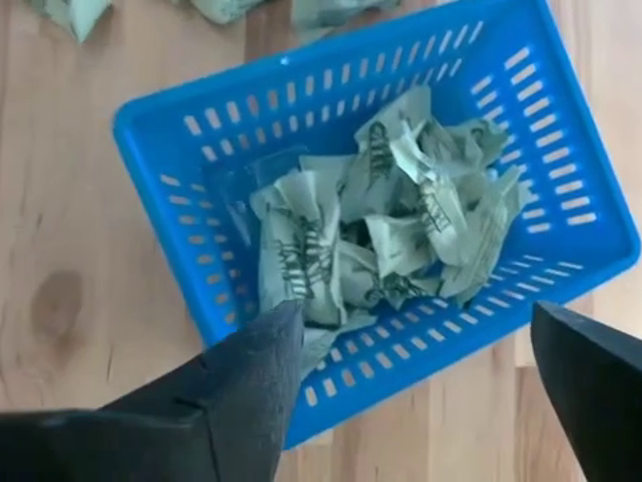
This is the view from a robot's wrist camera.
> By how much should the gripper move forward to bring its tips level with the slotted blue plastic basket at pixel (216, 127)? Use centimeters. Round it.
6 cm
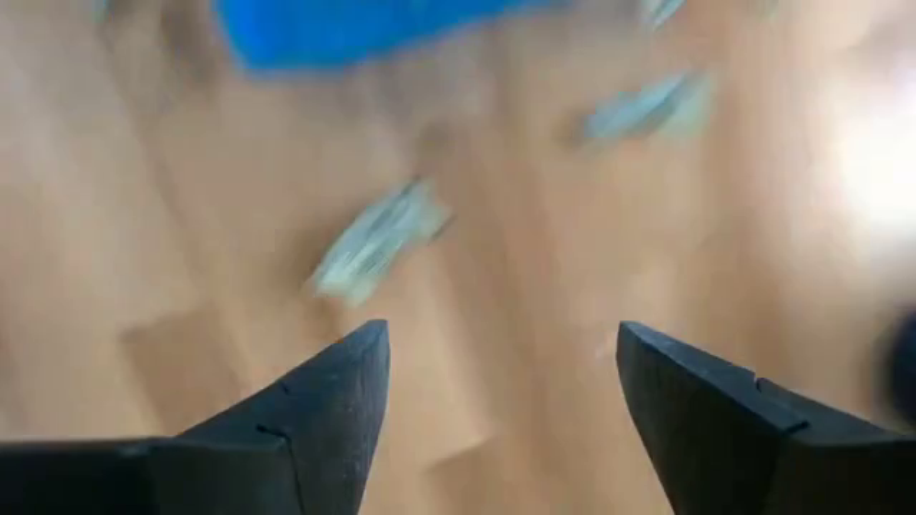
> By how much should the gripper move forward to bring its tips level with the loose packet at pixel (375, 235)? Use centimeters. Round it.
9 cm
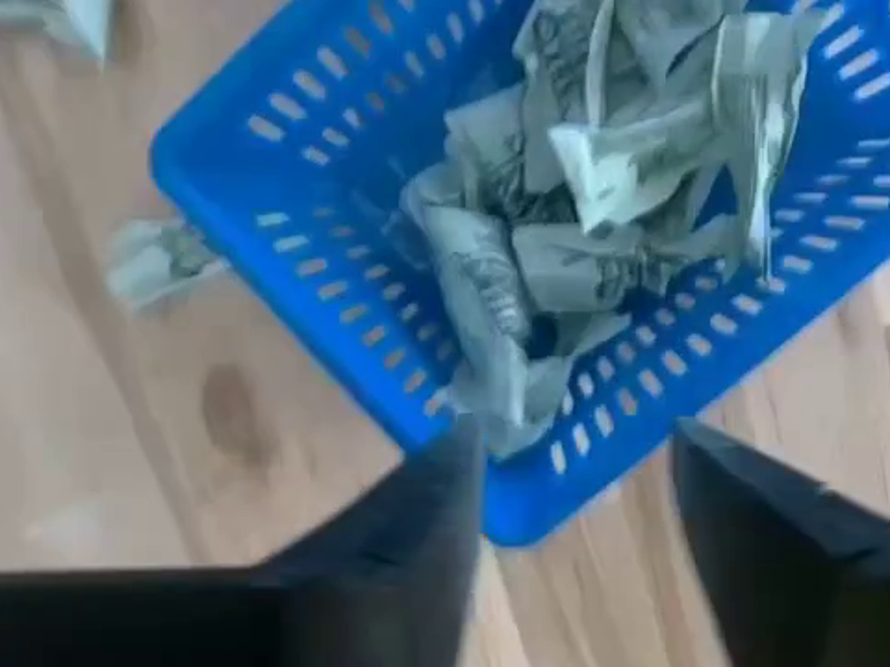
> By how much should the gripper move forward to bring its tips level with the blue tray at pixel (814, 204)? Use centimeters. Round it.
5 cm
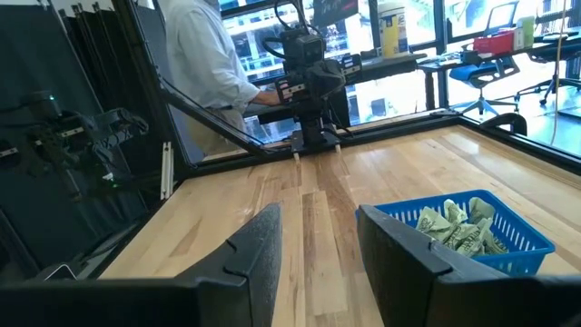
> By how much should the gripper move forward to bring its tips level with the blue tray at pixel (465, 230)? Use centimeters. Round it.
15 cm
